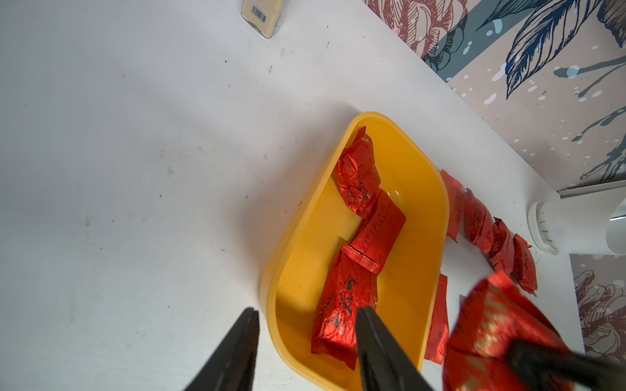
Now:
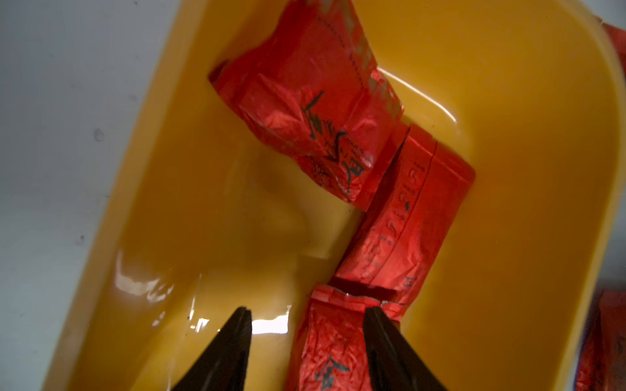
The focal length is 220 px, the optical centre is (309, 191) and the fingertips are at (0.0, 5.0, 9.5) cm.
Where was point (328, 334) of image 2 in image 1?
[349, 266]
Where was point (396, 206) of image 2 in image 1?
[377, 219]
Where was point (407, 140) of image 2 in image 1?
[381, 194]
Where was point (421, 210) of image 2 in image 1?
[386, 225]
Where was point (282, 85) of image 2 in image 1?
[353, 159]
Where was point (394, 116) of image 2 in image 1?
[377, 184]
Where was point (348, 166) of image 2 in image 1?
[363, 194]
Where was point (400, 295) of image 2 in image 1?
[376, 262]
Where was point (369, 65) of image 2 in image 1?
[373, 162]
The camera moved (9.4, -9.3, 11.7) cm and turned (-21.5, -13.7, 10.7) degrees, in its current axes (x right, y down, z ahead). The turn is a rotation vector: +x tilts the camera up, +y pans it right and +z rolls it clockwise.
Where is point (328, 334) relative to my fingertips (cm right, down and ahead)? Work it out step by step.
Match in image 1: (349, 266)
Lens distortion: small
Corrected for the turn = (349, 266) rotated by (21.5, 13.7, -10.7) degrees = (410, 169)
Parallax in y = 169 - 334 = -165 px
Pixels from centre = 169 - 191 = -22 px
Depth = (focal length * move down - pixels from centre * move ahead) / parallax = (220 * (-9.3) - (-22) * 11.7) / (-165) = (-2046 - (-257.4)) / (-165) = -1788.6 / (-165) = 10.8 cm
Right of the camera ≈ 0.9 cm
Down from the camera ≈ 6.6 cm
From the fingertips = (right, down, depth) - fingertips = (0.9, 6.6, 10.8) - (0.0, 5.0, 9.5) = (0.9, 1.6, 1.3) cm
Between the fingers? no
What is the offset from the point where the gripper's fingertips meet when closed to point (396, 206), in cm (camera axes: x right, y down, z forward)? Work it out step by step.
Match in image 1: (377, 219)
Lens distortion: small
Corrected for the turn = (377, 219) rotated by (21.5, 13.7, -10.7) degrees = (441, 113)
Parallax in y = 113 - 206 = -93 px
Pixels from centre = 113 - 191 = -78 px
Depth = (focal length * move down - pixels from centre * move ahead) / parallax = (220 * (-9.3) - (-78) * 11.7) / (-93) = (-2046 - (-912.6)) / (-93) = -1133.4 / (-93) = 12.2 cm
Right of the camera = (x - centre x) * depth / focal length = (396 - 309) * 12.2 / 220 = 4.8 cm
Down from the camera = (y - centre y) * depth / focal length = (206 - 191) * 12.2 / 220 = 0.8 cm
From the fingertips = (right, down, depth) - fingertips = (4.8, 0.8, 12.2) - (0.0, 5.0, 9.5) = (4.8, -4.2, 2.7) cm
Between the fingers? no
